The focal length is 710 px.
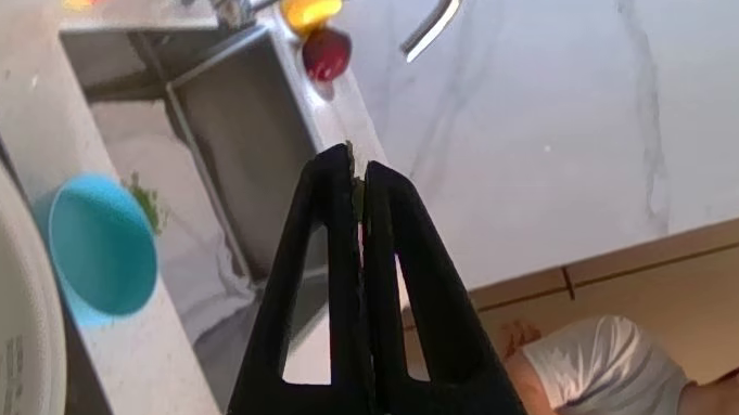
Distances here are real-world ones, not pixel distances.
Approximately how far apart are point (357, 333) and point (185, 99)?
108.4 cm

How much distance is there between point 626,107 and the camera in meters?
1.095

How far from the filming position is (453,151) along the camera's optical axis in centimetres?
117.4

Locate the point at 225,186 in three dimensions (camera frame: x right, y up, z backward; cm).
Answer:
(-23.9, 3.4, -114.3)

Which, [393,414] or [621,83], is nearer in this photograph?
[393,414]

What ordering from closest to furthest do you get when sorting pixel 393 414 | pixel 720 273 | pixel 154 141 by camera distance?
pixel 393 414
pixel 154 141
pixel 720 273

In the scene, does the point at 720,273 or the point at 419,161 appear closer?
the point at 419,161

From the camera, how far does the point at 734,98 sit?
3.483ft

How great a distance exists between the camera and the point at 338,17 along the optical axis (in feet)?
3.752

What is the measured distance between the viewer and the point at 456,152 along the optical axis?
1.174 meters

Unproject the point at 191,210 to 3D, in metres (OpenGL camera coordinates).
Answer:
(-0.279, -0.005, -1.078)

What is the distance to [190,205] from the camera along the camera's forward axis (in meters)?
1.075

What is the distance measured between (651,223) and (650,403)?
0.510m

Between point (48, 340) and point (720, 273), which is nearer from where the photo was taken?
point (48, 340)

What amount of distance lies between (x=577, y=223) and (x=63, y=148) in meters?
0.830

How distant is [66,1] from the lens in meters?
0.661

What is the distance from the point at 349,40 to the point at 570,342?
767mm

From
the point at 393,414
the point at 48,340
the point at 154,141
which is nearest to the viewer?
the point at 393,414

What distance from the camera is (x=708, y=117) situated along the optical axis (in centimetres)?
107.6

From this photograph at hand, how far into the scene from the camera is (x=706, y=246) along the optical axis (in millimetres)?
1672

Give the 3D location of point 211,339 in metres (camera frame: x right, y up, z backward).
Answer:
(-0.228, -0.189, -0.991)

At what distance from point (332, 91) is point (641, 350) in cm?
85.1

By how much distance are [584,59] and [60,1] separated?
2.460 feet
